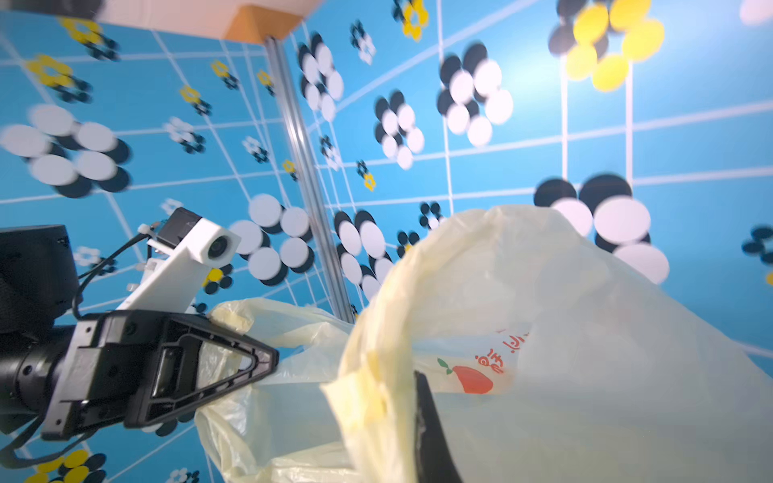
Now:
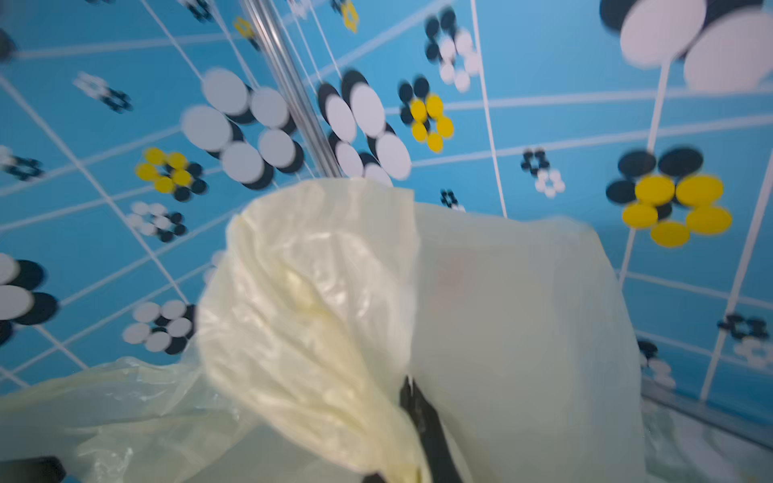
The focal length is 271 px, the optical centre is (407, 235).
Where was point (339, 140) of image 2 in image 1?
[346, 252]
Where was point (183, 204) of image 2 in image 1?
[210, 296]
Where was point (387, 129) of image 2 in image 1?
[385, 256]
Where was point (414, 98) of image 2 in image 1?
[408, 243]
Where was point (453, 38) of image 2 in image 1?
[438, 219]
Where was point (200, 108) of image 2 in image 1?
[243, 222]
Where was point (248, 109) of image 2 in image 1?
[278, 222]
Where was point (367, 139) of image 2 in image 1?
[369, 257]
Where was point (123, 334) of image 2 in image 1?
hidden
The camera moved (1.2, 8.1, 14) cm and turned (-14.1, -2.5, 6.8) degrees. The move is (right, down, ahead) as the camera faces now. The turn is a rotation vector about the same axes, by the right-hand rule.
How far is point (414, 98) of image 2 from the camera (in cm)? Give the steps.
In image 1: (408, 243)
Lens distortion: small, but non-square pixels can throw off triangulation
Depth by eye ≈ 44.1 cm
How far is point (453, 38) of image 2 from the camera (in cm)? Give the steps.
In image 1: (438, 219)
Lens distortion: small, but non-square pixels can throw off triangulation
Depth by eye ≈ 35.5 cm
